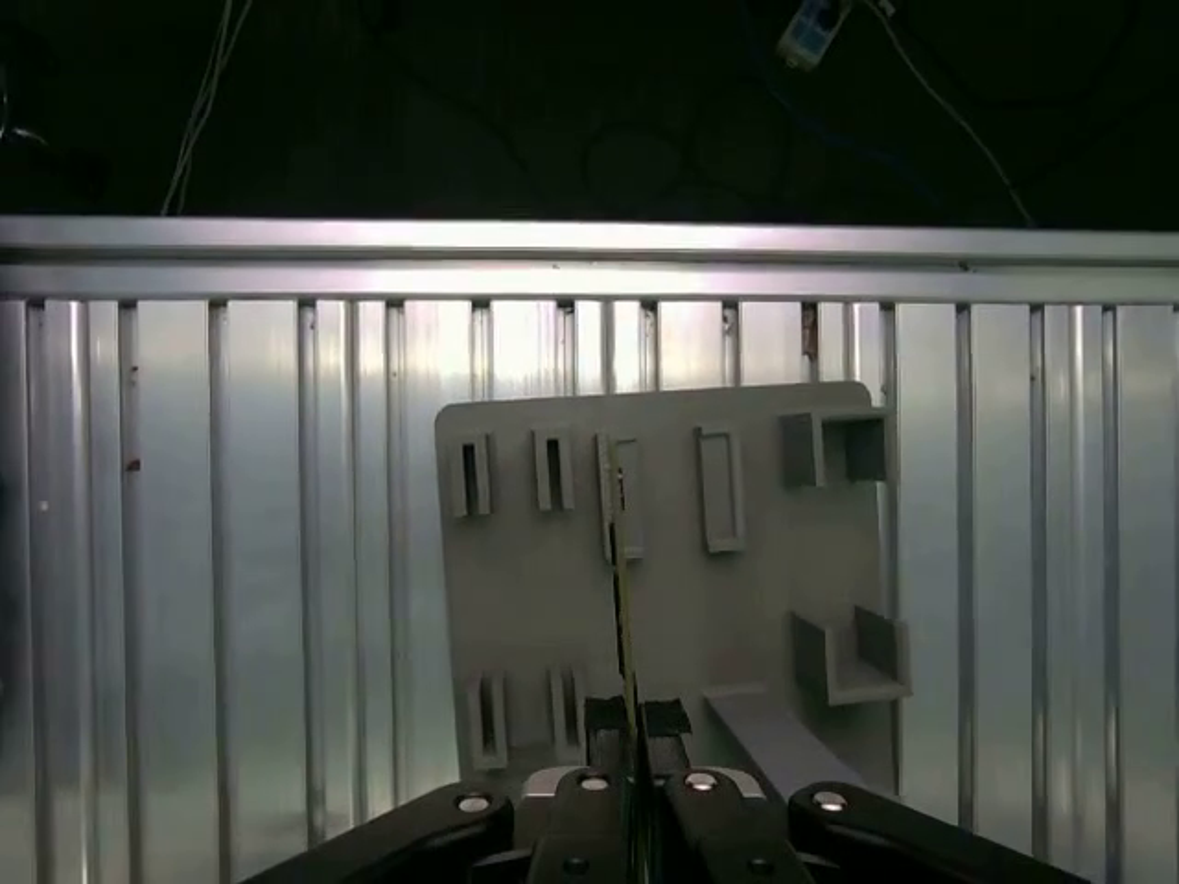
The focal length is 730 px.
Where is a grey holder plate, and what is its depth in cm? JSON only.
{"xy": [750, 483], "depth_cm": 34.6}
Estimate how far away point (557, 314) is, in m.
0.351
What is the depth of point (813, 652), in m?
0.325
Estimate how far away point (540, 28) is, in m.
1.158
